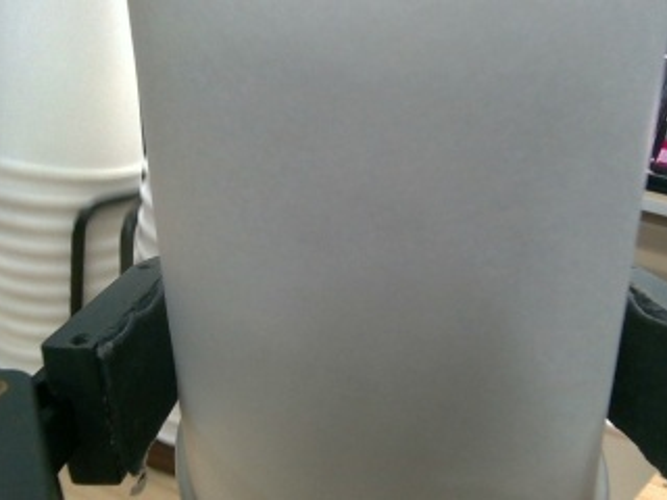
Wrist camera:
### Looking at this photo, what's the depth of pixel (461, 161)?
About 4.5 cm

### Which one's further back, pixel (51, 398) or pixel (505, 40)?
Pixel (51, 398)

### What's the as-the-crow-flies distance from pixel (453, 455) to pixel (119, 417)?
About 4.6 cm

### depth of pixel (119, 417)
About 6.5 cm

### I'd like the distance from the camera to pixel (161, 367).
About 7.6 cm

